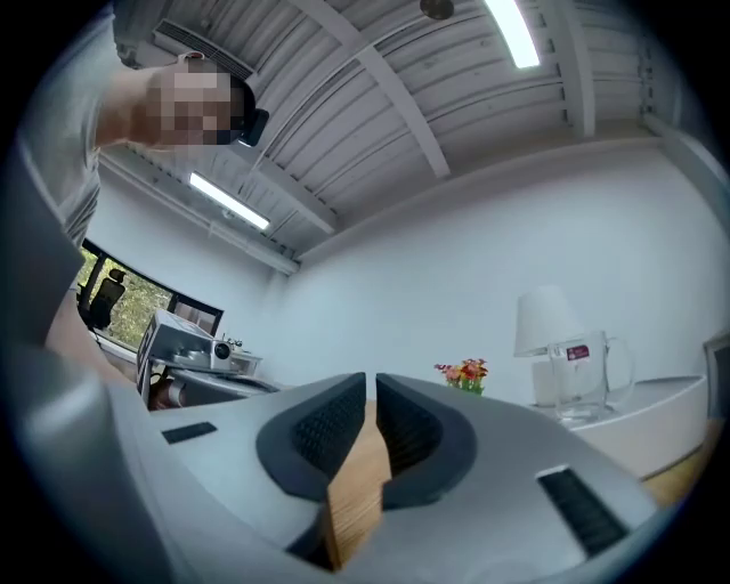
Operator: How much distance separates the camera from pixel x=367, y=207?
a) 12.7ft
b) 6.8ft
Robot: b)
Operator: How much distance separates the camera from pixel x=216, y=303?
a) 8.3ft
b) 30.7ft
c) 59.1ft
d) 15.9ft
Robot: a)
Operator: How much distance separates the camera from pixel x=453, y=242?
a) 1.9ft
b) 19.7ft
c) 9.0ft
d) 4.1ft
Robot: d)
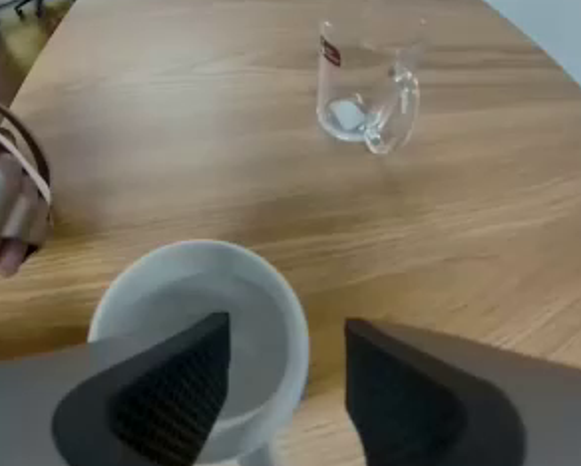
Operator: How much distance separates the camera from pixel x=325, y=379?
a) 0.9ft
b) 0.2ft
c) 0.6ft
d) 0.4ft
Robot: c)
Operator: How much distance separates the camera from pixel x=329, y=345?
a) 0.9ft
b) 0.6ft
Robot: b)
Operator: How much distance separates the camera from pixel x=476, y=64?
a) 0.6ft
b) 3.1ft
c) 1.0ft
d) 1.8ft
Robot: c)
